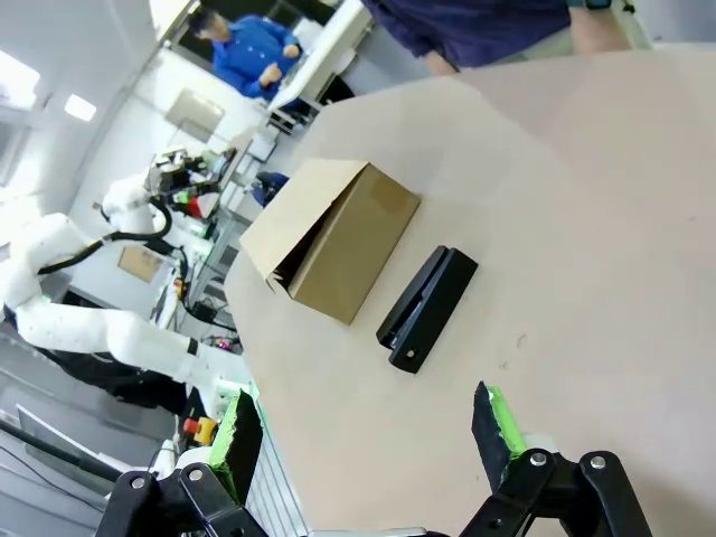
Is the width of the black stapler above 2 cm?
Yes.
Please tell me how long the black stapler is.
Approx. 11.9 cm.
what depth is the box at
Approx. 46.8 cm.
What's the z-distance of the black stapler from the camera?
Approx. 36.3 cm.
